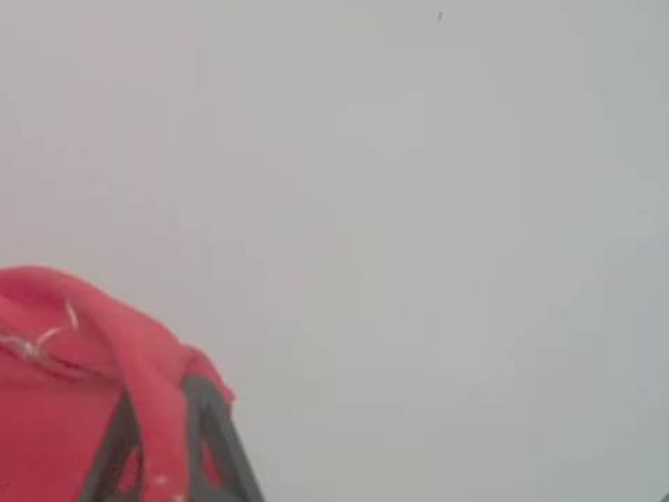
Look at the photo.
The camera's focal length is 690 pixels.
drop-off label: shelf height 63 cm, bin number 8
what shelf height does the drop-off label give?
the label gives a shelf height of 63 cm.
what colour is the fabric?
it's a bright pinkish red.
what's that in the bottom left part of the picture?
it's a bunched-up piece of cloth.
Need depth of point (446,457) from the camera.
47.0 cm.
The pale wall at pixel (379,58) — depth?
Somewhere near 38.1 cm.
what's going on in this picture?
a bunched-up piece of cloth is close to the camera by dark gripper fingers, with a plain, pale background behind it.
